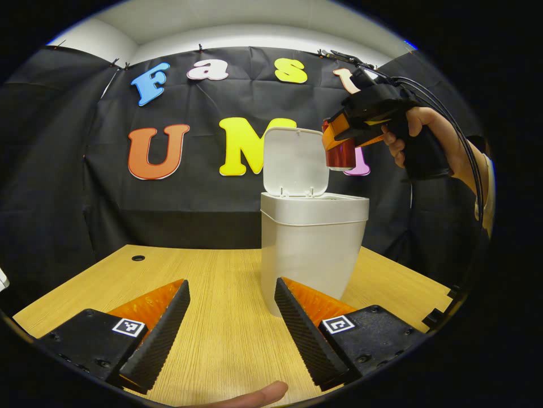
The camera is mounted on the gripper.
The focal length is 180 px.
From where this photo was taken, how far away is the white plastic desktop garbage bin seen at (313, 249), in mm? approx. 270 mm
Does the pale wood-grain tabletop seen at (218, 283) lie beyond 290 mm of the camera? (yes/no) yes
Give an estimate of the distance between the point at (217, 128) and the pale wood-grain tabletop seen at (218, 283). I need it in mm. approx. 654 mm
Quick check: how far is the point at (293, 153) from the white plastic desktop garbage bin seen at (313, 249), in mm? approx. 253 mm
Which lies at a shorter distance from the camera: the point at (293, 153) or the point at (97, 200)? the point at (293, 153)
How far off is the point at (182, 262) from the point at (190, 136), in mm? approx. 563 mm
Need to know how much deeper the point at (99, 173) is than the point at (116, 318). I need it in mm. approx. 458 mm
